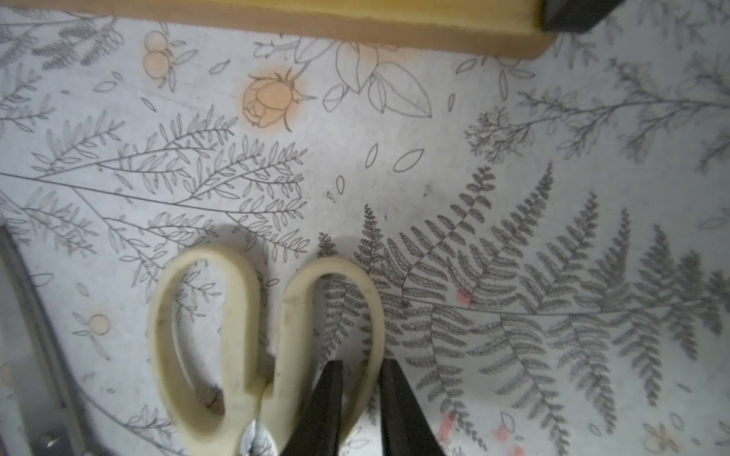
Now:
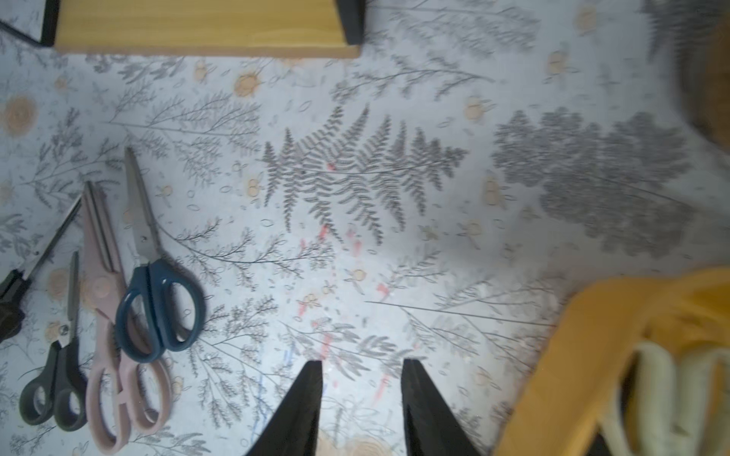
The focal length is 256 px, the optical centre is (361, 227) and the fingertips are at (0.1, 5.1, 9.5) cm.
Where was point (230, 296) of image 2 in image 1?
out of view
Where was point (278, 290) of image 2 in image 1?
out of view
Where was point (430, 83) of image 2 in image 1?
[691, 131]
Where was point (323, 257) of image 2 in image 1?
out of view
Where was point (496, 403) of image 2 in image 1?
out of view
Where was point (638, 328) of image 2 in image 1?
out of view
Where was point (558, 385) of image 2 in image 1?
out of view
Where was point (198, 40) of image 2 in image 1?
out of view
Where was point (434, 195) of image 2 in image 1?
[680, 367]
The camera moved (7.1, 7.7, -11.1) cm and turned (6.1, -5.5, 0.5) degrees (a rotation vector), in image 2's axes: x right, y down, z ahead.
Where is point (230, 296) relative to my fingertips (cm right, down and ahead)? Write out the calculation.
Same point in image 1: out of view, so can't triangulate
Depth by eye: about 20.4 cm
Right of the camera: about -10.4 cm
Down from the camera: about 5.1 cm
Offset = (right, down, depth) - fingertips = (-10.4, 5.1, 20.4) - (0.1, 5.1, 9.5) = (-10.5, 0.0, 10.9) cm
Between the fingers? no
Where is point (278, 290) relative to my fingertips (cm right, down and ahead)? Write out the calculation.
Same point in image 1: out of view, so can't triangulate
Depth by eye: about 19.9 cm
Right of the camera: about -6.5 cm
Down from the camera: about 4.5 cm
Offset = (right, down, depth) - fingertips = (-6.5, 4.5, 19.9) - (0.1, 5.1, 9.5) = (-6.6, -0.6, 10.4) cm
Between the fingers? no
